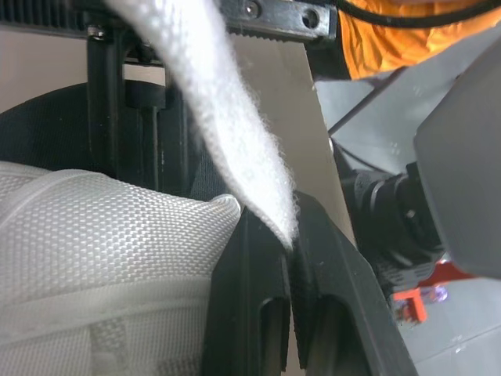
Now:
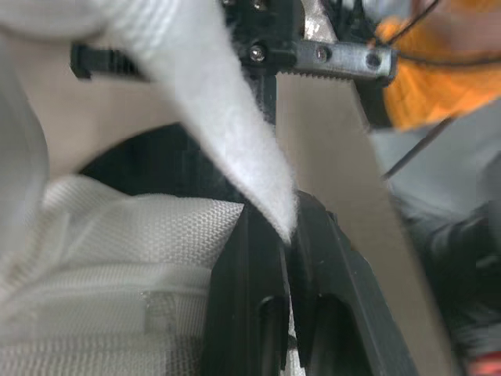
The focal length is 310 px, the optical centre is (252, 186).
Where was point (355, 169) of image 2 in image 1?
[300, 128]
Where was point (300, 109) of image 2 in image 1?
[245, 59]
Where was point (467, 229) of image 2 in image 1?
[403, 185]
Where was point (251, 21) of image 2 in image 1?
out of view
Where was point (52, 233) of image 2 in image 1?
out of view
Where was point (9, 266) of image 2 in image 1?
out of view
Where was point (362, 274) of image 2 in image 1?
on the gripper
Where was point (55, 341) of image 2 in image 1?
out of view
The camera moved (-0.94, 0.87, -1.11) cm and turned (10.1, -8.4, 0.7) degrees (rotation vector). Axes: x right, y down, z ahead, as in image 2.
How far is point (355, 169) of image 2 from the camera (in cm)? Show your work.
Match in image 1: (300, 128)
Lens distortion: small
Without the rotation = (300, 128) rotated by (-10.1, 8.4, -0.7) degrees = (346, 182)
Parallax in y = 182 - 169 = 13 px
Pixels from centre = 182 - 186 = -4 px
Depth = (focal length · move down - pixels from centre · move ahead) / parallax = (310 · 0.87 - (-4) · (-1.11)) / 13 = (269.7 - 4.44) / 13 = 265.26 / 13 = 20.4 cm
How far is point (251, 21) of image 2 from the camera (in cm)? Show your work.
Match in image 1: out of view, so can't triangulate
Depth by eye ≈ 10.0 cm
